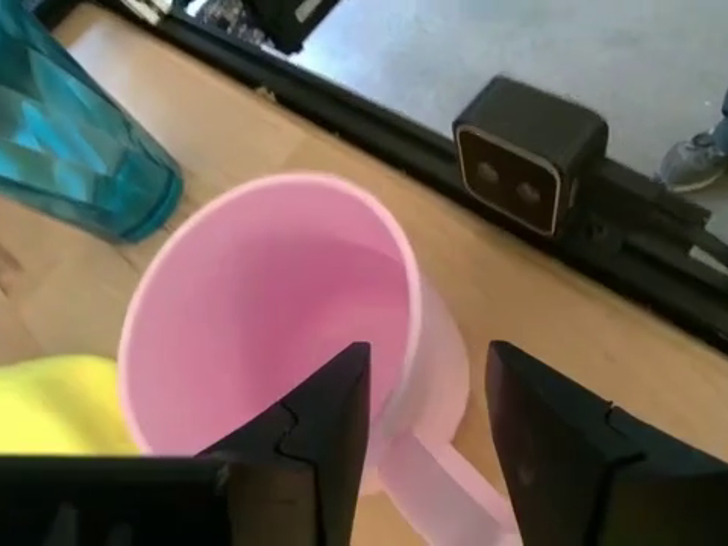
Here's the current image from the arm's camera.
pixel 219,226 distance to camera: 14.6 cm
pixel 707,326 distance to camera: 16.4 cm
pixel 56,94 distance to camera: 22.4 cm
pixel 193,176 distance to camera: 30.2 cm
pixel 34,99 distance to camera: 21.7 cm
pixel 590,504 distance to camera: 6.1 cm
